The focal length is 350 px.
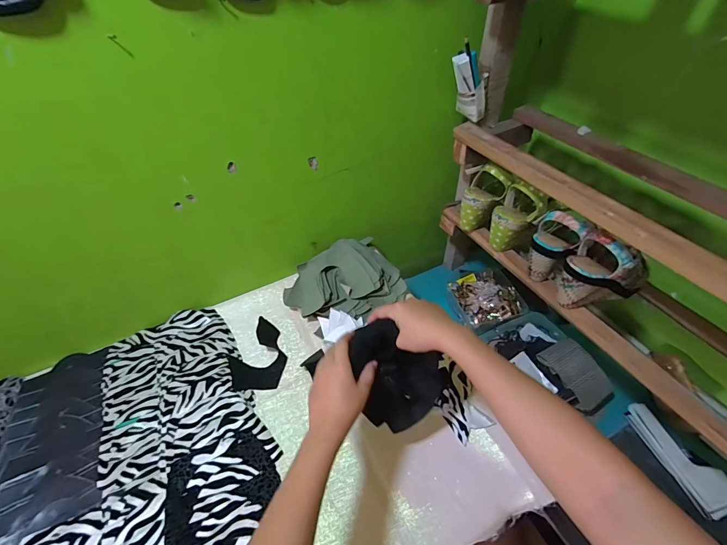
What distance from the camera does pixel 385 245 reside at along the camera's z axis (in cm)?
95.8

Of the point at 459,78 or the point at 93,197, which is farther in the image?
the point at 459,78

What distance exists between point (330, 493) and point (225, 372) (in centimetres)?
29.0

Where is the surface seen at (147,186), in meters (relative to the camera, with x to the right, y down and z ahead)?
(-0.354, -0.140, 0.579)

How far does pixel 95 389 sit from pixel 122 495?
21.5 centimetres

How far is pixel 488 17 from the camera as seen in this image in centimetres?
64.7

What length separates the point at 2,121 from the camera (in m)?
0.460

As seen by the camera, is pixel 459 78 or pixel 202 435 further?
pixel 459 78

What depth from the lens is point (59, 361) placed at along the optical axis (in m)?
0.705

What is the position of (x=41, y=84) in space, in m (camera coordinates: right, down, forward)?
(-0.408, -0.238, 0.447)

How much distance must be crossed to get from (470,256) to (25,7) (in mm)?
1019

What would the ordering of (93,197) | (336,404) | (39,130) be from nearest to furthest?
(336,404), (39,130), (93,197)

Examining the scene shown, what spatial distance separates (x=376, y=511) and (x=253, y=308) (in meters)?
0.465

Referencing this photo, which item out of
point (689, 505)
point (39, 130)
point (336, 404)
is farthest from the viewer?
point (689, 505)

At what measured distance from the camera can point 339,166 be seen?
0.730m

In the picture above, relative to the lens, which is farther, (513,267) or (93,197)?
(513,267)

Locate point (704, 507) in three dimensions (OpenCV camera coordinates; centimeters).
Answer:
(58.7, 40.4, 60.8)

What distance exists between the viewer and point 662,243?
46.1 cm

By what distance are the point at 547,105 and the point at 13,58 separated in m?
0.989

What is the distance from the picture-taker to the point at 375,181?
0.804 metres

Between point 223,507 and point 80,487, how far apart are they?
0.225 metres

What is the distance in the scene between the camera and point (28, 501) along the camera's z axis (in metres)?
0.527

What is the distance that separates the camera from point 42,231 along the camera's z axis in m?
0.564
